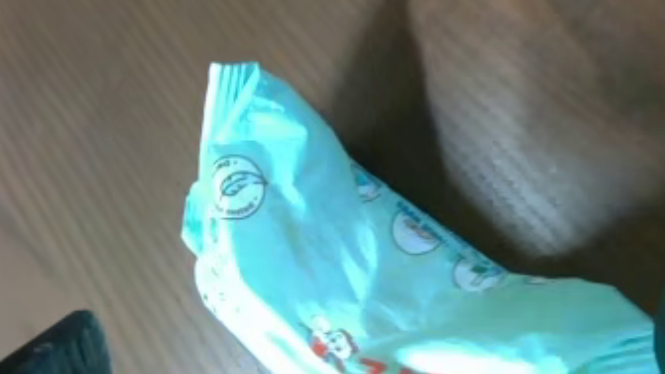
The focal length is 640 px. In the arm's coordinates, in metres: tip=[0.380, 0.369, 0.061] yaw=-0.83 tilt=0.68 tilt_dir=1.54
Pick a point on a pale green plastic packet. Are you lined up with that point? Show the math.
Pale green plastic packet: pixel (460, 361)
Going straight down, the gripper lands at: (461, 290)
Error right in the picture ≈ 0.004 m
Error up in the picture ≈ -0.010 m
Picture right, in the arm's axes = (cos(yaw), sin(yaw)) = (cos(-0.83), sin(-0.83)) = (0.675, -0.738)
Picture up, in the arm's axes = (-sin(yaw), cos(yaw)) = (0.738, 0.675)
Move = error right * picture right + error up * picture up = 0.004 * (0.675, -0.738) + (-0.010) * (0.738, 0.675) = (-0.005, -0.010) m
Target = tip + move = (0.380, 0.369) + (-0.005, -0.010) = (0.375, 0.359) m
Distance to move = sqrt((-0.005)^2 + (-0.010)^2) = 0.011 m
Lined up (within 0.02 m)? 0.011 < 0.02, so yes
